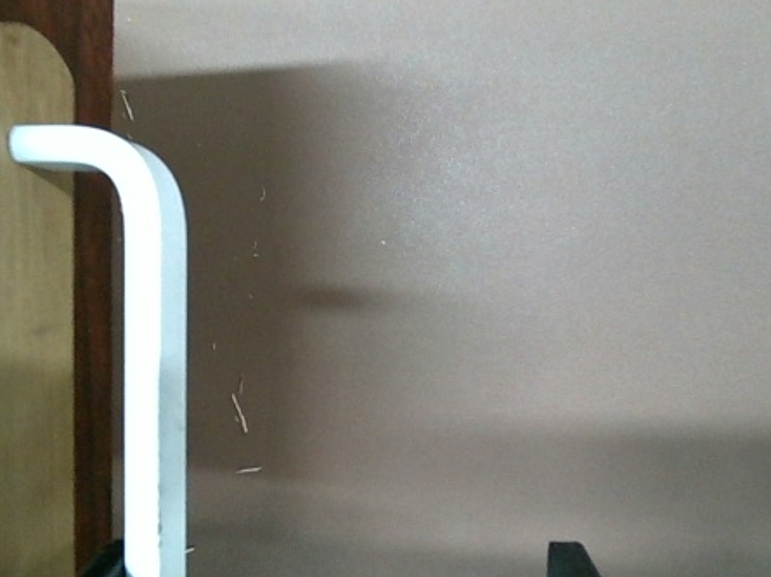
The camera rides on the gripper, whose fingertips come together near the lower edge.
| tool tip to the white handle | 0.091 meters |
